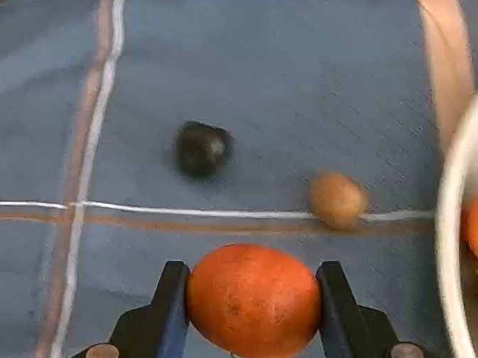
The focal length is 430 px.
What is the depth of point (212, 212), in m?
0.216
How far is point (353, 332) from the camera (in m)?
0.087
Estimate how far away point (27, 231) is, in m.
0.227
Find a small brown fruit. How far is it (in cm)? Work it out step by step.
Position in the image: (339, 201)
Opposite edges: (310, 183), (360, 216)
Span in pixels = √((360 - 310)² + (216 - 183)²) = 60 px
Physical span ≈ 2.7 cm
Depth = focal length × physical span / span in pixels = 430 × 2.7 / 60 = 19.4 cm
